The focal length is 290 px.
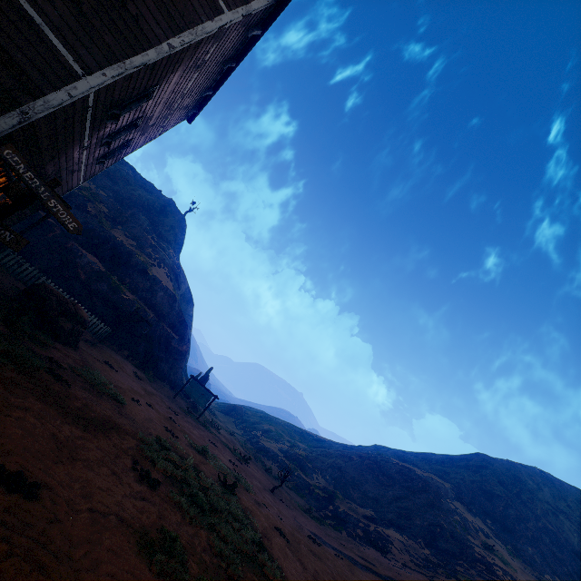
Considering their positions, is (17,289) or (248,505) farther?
(17,289)

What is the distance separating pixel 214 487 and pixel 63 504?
6.84 metres

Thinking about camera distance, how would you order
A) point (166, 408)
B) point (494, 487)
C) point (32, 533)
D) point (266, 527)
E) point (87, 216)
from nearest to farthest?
point (32, 533) → point (266, 527) → point (166, 408) → point (87, 216) → point (494, 487)

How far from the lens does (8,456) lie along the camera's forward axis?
4082 mm

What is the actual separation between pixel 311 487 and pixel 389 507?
854 cm

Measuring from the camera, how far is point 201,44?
747 cm

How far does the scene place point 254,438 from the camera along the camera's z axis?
40188 mm

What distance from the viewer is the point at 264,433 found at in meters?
45.9

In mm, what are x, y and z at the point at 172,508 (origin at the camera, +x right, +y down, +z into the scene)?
(-2604, 4835, 6434)

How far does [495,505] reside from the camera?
35531mm

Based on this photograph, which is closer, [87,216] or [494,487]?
[87,216]

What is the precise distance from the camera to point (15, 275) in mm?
16328

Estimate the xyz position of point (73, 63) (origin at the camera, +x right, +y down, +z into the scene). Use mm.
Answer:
(-4096, -4284, 5473)

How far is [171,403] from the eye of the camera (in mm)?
19891

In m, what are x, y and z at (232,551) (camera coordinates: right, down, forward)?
(-1.36, 6.15, 6.84)

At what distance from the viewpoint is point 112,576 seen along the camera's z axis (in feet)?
11.9

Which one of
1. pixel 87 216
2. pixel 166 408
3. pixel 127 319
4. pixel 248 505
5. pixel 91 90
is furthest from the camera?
pixel 87 216

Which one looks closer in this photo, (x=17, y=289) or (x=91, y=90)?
(x=91, y=90)

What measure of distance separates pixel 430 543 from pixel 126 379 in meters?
27.5

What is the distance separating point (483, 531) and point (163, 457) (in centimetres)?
3584

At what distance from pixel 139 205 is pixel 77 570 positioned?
46.8 m

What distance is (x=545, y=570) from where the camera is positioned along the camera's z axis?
90.0ft

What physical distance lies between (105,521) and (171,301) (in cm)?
2686
